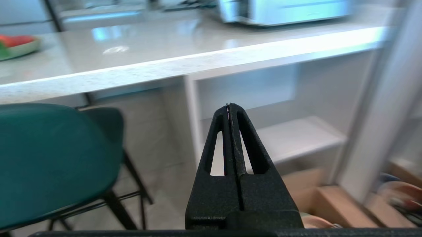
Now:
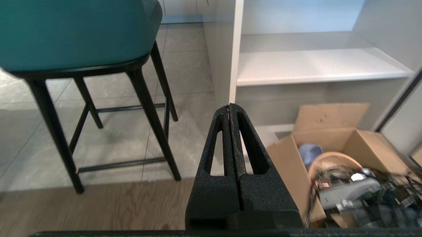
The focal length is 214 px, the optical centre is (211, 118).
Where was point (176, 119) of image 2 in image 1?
[151, 202]
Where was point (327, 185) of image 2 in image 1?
out of view
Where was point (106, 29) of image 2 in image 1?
[76, 178]
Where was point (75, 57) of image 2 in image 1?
[43, 207]
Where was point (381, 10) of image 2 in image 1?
[309, 86]
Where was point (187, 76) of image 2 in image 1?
[154, 149]
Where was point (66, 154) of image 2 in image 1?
out of view
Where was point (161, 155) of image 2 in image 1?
out of view
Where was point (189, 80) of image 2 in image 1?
[157, 154]
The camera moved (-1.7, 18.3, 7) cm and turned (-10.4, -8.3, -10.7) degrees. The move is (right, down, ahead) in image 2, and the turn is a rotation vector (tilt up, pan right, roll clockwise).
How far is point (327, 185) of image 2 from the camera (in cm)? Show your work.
In image 1: out of view, so can't triangulate
Depth ≈ 70.6 cm
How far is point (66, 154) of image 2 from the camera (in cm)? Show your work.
In image 1: out of view, so can't triangulate
Depth ≈ 75.3 cm
